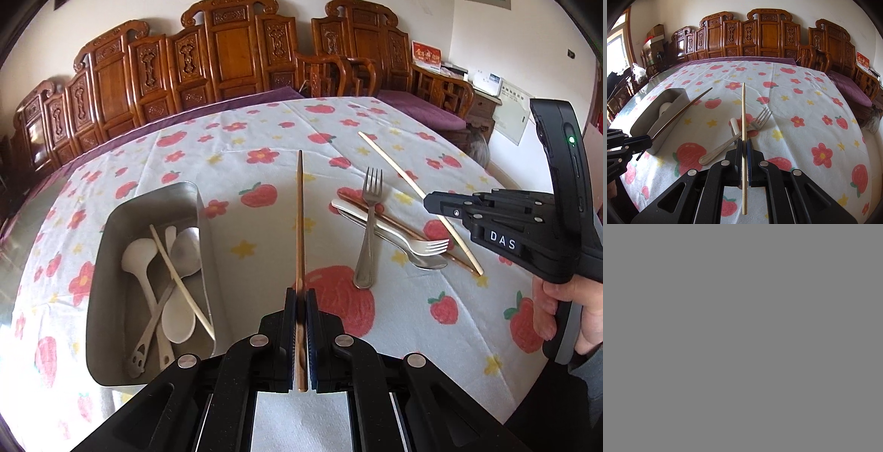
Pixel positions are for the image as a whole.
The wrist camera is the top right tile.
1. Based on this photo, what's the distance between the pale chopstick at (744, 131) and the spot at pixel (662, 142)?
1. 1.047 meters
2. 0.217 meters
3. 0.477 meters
2.
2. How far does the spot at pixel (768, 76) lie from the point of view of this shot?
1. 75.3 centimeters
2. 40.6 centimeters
2.
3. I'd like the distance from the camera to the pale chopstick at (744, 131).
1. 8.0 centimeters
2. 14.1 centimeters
2.
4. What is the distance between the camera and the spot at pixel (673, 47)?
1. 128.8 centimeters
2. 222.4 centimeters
1.
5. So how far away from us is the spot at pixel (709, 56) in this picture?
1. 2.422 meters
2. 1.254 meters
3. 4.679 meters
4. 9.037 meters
2.
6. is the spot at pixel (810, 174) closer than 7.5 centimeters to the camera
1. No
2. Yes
1.
